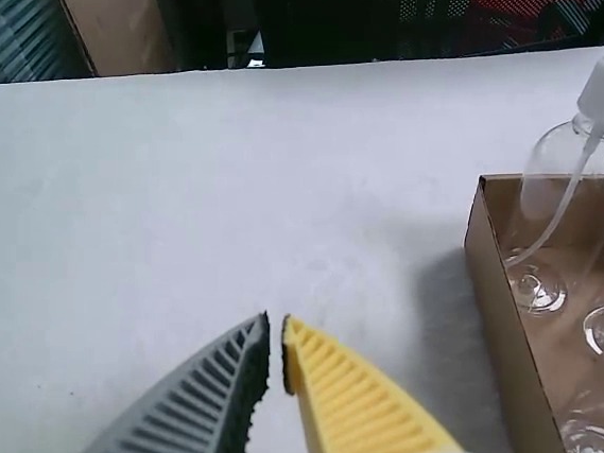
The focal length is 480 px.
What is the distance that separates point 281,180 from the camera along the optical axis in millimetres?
338

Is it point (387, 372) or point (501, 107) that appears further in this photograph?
point (501, 107)

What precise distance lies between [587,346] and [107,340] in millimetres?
243

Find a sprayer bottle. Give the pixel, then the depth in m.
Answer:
(586, 143), 0.184 m

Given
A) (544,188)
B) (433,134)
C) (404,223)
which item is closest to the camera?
(544,188)

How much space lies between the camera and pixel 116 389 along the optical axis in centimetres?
23.4

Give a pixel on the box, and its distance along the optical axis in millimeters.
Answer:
(501, 292), 212 millimeters

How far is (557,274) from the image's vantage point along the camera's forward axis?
0.792 feet

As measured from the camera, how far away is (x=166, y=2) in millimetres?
1209

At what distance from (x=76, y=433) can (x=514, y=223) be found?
0.751 ft

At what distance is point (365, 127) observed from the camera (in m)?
0.376

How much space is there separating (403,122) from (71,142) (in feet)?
0.877

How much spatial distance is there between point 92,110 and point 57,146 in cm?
5.4

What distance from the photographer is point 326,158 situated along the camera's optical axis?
13.83 inches

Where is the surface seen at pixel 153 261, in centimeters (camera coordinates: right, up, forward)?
(-9.1, -2.1, 29.2)

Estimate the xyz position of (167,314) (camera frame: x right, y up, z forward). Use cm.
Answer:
(-7.4, -4.8, 26.4)

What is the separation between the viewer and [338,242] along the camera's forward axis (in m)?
0.292

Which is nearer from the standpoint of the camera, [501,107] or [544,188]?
[544,188]

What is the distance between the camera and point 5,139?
402 millimetres
